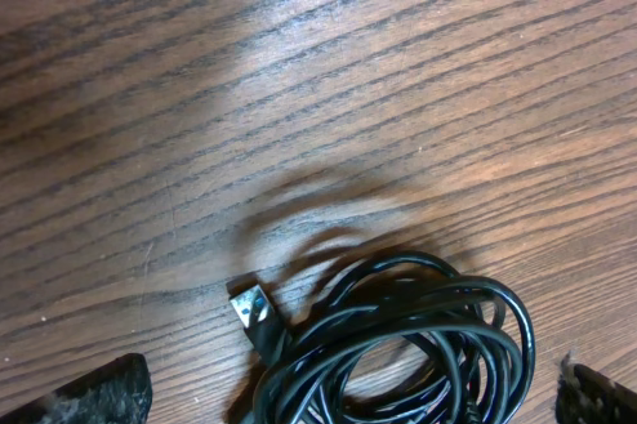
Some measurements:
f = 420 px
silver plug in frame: Y
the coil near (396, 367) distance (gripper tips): 113 millimetres
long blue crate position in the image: Long blue crate not found
